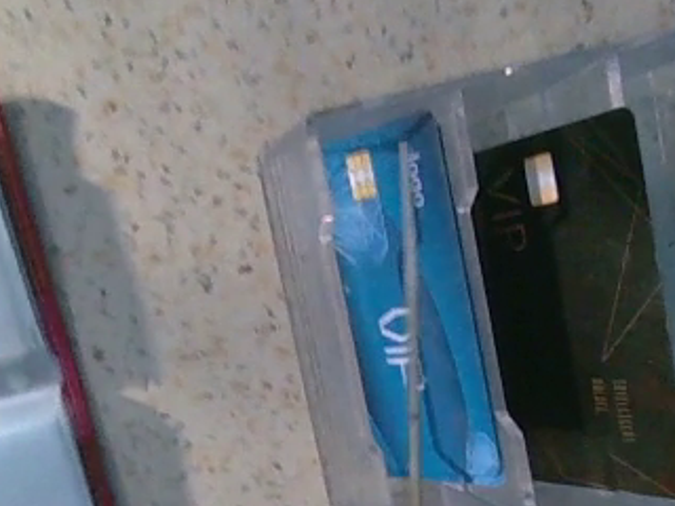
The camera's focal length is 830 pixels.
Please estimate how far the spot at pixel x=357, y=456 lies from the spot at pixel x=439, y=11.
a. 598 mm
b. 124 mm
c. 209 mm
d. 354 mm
b.
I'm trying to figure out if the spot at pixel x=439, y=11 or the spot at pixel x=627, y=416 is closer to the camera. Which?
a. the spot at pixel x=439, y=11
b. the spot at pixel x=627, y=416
b.
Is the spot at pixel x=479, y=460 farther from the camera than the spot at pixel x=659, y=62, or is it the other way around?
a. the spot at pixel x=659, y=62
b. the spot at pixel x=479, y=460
a.
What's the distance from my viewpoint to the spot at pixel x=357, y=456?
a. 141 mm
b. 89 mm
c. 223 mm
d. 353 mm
c.
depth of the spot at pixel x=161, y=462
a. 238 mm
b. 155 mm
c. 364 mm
a.
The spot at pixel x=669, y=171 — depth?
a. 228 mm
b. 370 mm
a.
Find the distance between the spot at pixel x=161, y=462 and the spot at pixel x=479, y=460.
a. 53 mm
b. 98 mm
b.
